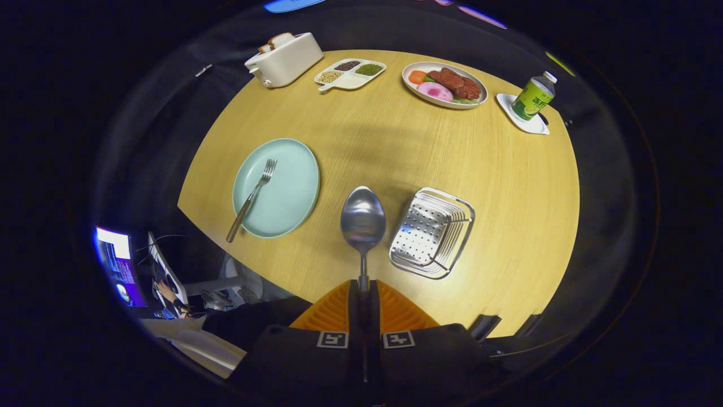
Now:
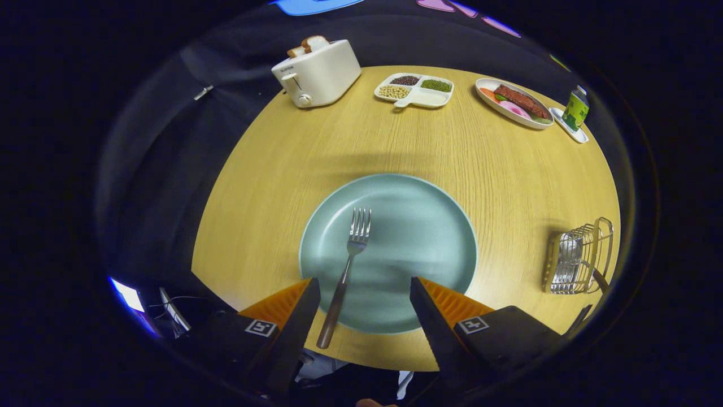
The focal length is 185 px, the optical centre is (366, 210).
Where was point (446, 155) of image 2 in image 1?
[336, 127]
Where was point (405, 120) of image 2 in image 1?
[325, 100]
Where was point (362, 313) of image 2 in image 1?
[258, 223]
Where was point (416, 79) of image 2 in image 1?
[356, 64]
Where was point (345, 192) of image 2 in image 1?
[263, 150]
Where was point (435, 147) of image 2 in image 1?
[332, 121]
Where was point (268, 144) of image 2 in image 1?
[239, 116]
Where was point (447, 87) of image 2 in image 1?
[377, 71]
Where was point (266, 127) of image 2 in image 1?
[243, 101]
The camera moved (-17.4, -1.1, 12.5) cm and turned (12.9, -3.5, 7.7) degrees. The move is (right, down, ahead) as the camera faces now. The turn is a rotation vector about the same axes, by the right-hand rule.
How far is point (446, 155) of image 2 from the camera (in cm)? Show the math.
Same point in image 1: (336, 127)
Lens distortion: too large to triangulate
Depth by eye ≈ 24.1 cm
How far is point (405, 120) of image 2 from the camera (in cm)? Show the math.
Same point in image 1: (325, 100)
Lens distortion: too large to triangulate
Depth by eye ≈ 28.6 cm
